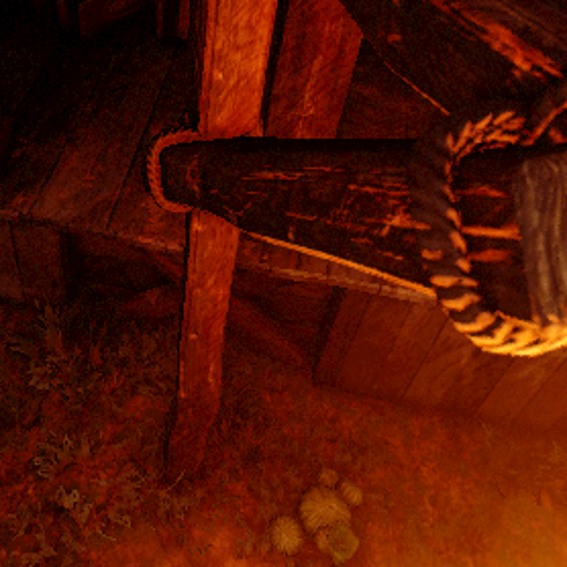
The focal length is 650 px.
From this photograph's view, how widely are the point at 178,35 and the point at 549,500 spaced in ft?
10.8

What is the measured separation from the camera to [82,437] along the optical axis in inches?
134

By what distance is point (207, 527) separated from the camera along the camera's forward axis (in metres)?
3.36

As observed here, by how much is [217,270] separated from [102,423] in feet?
5.83

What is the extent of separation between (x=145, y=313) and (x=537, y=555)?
2230mm

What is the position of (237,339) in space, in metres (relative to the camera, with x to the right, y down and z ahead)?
(-0.30, 0.31, 4.00)

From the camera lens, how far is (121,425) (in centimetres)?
357

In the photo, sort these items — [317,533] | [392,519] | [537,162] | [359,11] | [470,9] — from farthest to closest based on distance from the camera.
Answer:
1. [392,519]
2. [317,533]
3. [359,11]
4. [470,9]
5. [537,162]

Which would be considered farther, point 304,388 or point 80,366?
point 304,388

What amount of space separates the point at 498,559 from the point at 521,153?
11.0 ft

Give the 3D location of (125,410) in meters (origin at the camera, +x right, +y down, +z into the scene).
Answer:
(-0.86, 0.66, 3.55)

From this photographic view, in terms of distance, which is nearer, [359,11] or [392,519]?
[359,11]

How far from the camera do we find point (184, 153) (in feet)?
4.68

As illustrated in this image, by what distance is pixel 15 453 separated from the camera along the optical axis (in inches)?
132

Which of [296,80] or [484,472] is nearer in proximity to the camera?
[296,80]

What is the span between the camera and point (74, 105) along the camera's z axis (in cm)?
357

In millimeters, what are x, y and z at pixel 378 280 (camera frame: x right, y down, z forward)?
(408, -39, 3171)

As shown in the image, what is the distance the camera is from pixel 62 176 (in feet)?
10.6

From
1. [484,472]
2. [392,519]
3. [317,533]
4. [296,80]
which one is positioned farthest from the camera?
[484,472]

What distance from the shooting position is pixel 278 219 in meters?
1.01

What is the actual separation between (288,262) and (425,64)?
93.0 inches

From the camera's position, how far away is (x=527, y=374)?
3598 mm

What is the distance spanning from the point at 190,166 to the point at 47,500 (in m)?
2.44
